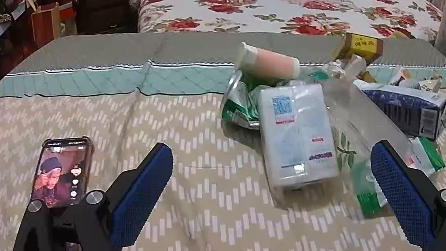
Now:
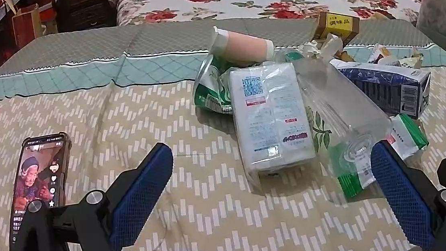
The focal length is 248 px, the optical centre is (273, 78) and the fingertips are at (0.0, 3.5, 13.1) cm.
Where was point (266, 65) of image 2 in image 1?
[295, 86]
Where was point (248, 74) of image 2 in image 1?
[277, 93]
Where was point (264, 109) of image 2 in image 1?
[293, 128]
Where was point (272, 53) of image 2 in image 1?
[298, 72]
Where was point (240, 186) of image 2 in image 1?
[263, 199]
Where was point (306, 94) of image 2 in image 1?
[331, 113]
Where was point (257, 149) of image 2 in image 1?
[284, 166]
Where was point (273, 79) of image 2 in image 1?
[302, 99]
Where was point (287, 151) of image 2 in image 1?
[313, 169]
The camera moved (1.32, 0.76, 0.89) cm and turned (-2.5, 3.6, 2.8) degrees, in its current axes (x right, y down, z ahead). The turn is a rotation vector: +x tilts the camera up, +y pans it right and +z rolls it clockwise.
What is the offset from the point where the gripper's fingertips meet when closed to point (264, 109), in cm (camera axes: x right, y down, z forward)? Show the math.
In image 1: (293, 128)
Lens distortion: too large to triangulate
Depth by eye: about 21.2 cm
Right of the camera = (x - centre x) * depth / focal length = (264 - 273) * 21.2 / 248 = -0.8 cm
Down from the camera = (y - centre y) * depth / focal length = (109 - 78) * 21.2 / 248 = 2.6 cm
Offset = (right, down, depth) - fingertips = (-0.8, 2.6, 21.2) - (0.0, 3.5, 13.1) = (-0.8, -0.9, 8.1) cm
Between the fingers? no
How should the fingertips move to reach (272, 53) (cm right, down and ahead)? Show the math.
In image 1: (298, 72)
Lens distortion: small
With the camera's turn undone = (298, 72) rotated by (2.5, -3.6, -2.8) degrees = (282, 60)
Disparity in x = 282 - 272 = 10 px
Pixels from centre = 282 - 273 = 9 px
Depth = (focal length * move right - pixels from centre * move ahead) / disparity = (248 * 1.32 - 9 * 0.89) / 10 = (327.36 - 8.01) / 10 = 319.35 / 10 = 31.9 cm
Right of the camera = (x - centre x) * depth / focal length = (272 - 273) * 31.9 / 248 = -0.1 cm
Down from the camera = (y - centre y) * depth / focal length = (53 - 78) * 31.9 / 248 = -3.2 cm
Offset = (right, down, depth) - fingertips = (-0.1, -3.2, 31.9) - (0.0, 3.5, 13.1) = (-0.1, -6.7, 18.8) cm
Between the fingers? no
